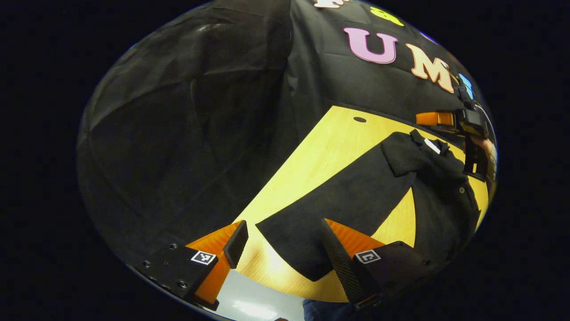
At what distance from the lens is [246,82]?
418 mm

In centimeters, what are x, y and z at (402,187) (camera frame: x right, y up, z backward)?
(21.5, -5.1, -18.7)

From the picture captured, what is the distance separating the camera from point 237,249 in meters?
0.087

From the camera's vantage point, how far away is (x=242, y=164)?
53.7cm

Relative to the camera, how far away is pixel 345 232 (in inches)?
3.68

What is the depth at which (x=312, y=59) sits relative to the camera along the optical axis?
1.977ft

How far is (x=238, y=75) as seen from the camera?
14.66 inches

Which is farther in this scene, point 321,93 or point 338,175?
point 321,93

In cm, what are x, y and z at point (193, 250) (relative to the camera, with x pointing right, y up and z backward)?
(-5.6, -6.2, -5.6)

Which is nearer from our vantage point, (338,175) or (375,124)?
(338,175)

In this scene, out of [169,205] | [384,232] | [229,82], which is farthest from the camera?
[229,82]

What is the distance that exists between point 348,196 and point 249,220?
144mm

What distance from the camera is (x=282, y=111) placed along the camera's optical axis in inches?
28.86

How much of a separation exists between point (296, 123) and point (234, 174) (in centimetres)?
56.8

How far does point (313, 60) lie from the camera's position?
0.606 m

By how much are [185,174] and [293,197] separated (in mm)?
317

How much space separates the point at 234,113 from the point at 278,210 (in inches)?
15.62
